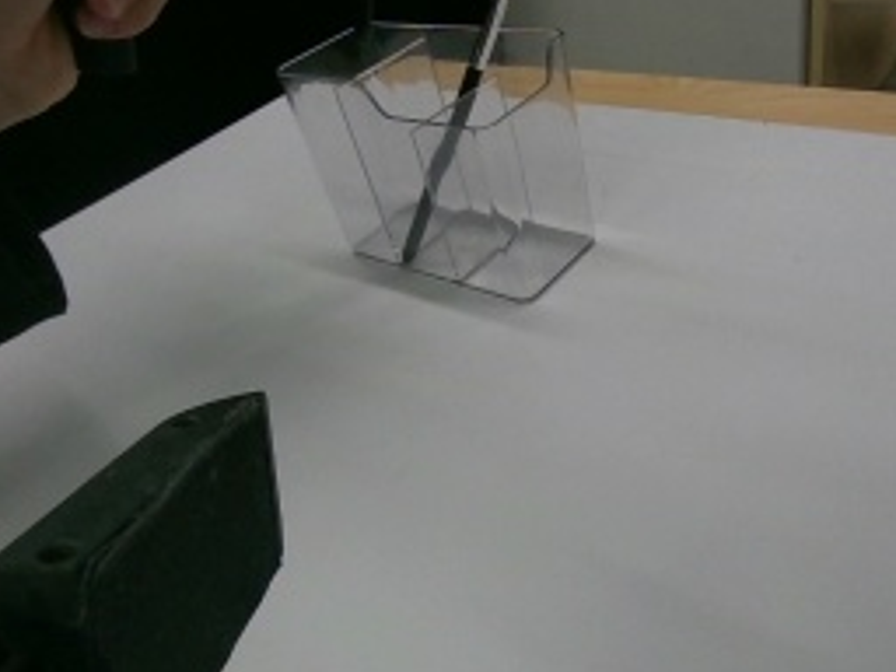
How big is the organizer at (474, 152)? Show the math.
True size: about 12.1 cm
Opposite edges: (416, 25), (458, 280)
Size in pixels = sqrt((458 - 416)^2 + (280 - 25)^2) = 258 px
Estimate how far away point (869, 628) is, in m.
0.205
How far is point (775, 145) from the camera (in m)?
0.413
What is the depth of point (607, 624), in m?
0.221
